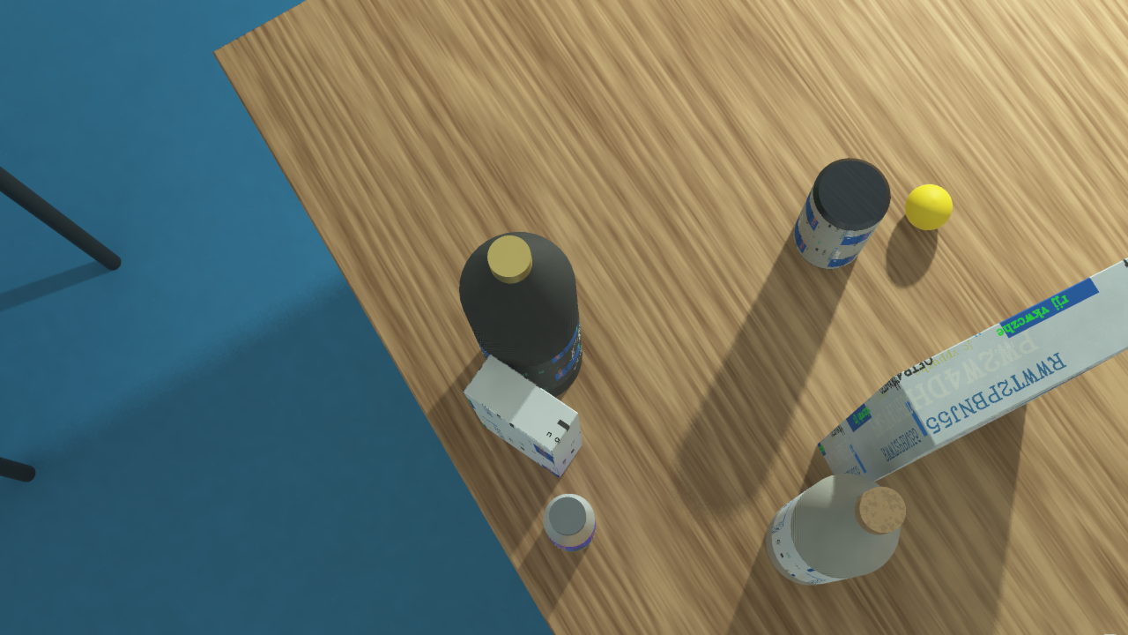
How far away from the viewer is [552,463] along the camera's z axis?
3.334ft

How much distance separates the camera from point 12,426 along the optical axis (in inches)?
79.45

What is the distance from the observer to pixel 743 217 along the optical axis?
1157 mm

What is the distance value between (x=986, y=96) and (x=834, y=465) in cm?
40.2

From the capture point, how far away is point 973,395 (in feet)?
2.613

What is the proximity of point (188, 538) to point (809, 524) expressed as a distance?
1.352 m

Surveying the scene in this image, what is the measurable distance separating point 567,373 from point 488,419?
8.5 cm

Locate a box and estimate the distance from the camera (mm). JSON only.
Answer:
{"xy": [983, 377], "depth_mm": 799}

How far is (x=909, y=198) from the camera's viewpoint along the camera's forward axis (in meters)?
1.124

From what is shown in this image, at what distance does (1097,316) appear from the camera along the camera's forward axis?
80.7 cm

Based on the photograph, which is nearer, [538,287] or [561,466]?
[538,287]

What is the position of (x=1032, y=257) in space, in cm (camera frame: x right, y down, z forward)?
(44.1, -5.6, 113.7)

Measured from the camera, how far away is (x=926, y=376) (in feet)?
2.628

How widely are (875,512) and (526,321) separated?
277mm

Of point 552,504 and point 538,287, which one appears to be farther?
point 552,504

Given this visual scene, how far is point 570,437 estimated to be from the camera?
3.267ft

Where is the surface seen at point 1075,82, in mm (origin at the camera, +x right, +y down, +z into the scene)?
(500, -230, 1179)

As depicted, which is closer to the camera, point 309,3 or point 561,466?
point 561,466
